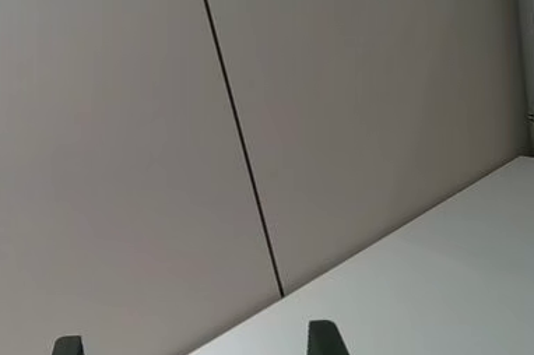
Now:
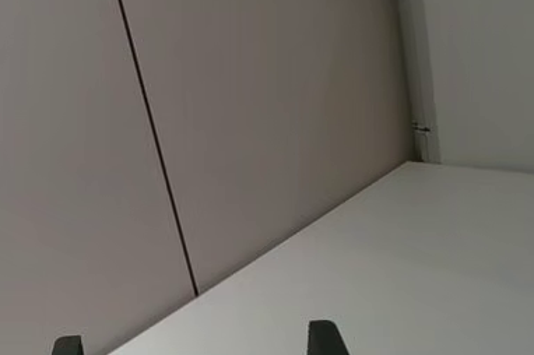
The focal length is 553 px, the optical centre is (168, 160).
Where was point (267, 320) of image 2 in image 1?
[351, 327]
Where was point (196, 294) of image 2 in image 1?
[282, 295]
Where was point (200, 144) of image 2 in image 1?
[288, 145]
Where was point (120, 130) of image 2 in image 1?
[207, 134]
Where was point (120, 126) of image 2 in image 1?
[207, 130]
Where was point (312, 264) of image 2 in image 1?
[403, 269]
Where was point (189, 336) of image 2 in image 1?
[271, 336]
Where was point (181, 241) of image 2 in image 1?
[266, 240]
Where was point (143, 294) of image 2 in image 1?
[227, 291]
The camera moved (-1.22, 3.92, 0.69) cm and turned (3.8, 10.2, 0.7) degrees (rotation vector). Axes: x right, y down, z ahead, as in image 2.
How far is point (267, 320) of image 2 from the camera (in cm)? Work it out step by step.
In image 1: (351, 327)
Lens distortion: small
Without the rotation = (351, 327) rotated by (-3.8, -10.2, -0.7) degrees = (252, 358)
Disparity in y = 358 - 320 = 38 px
Pixels from centre = 358 - 160 = 198 px
Depth = (focal length × move down - pixels from centre × move ahead) / disparity = (553 × 3.92 - 198 × 0.69) / 38 = (2167.76 - 136.62) / 38 = 2031.14 / 38 = 53.5 cm
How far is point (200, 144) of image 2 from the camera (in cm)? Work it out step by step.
In image 1: (288, 145)
Lens distortion: small
Without the rotation = (288, 145) rotated by (-3.8, -10.2, -0.7) degrees = (188, 181)
Disparity in y = 181 - 144 = 37 px
Pixels from centre = 181 - 160 = 21 px
Depth = (focal length × move down - pixels from centre × move ahead) / disparity = (553 × 3.92 - 21 × 0.69) / 37 = (2167.76 - 14.49) / 37 = 2153.27 / 37 = 58.2 cm
